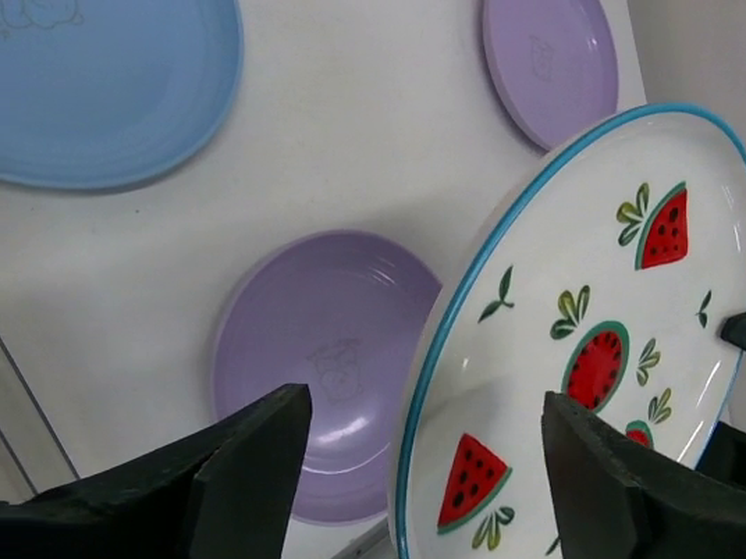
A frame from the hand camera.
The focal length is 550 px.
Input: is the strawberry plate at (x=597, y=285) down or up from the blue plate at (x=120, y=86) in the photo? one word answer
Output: Down
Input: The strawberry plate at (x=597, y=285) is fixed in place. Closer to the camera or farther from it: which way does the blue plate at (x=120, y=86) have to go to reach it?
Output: Closer
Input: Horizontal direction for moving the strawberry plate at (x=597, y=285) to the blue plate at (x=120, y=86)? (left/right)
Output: Left
